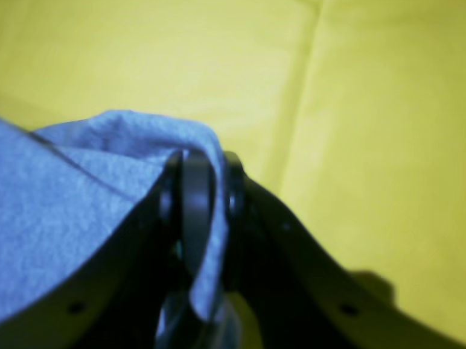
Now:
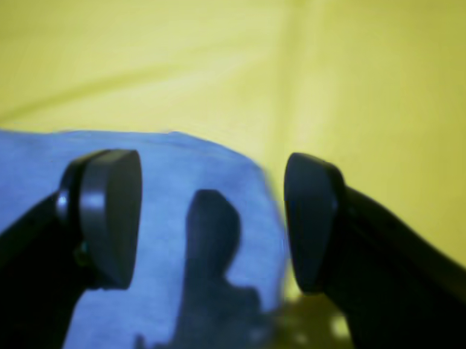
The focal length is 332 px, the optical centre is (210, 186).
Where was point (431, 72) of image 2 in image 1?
[410, 135]
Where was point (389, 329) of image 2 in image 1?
on the gripper
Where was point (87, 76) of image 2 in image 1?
[113, 98]
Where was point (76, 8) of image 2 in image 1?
[111, 36]
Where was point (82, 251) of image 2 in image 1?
on the gripper
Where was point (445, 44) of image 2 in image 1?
[424, 113]
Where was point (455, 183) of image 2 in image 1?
[417, 234]
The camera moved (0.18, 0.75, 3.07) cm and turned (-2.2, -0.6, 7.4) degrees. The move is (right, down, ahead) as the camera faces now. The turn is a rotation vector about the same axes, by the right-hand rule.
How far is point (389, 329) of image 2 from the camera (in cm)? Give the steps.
In image 1: it moves with the camera, so can't triangulate
Depth ≈ 6.8 cm
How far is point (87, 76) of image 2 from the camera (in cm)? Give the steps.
In image 1: (113, 98)
Lens distortion: small
With the camera's turn undone = (113, 98) rotated by (2.2, 0.6, -7.4) degrees = (104, 98)
Disparity in y = 98 - 76 = 22 px
Pixels from centre = 98 - 186 = -88 px
Depth = (focal length × move down - pixels from centre × move ahead) / disparity = (332 × 0.75 - (-88) × 3.07) / 22 = (249 - (-270.16)) / 22 = 519.16 / 22 = 23.6 cm
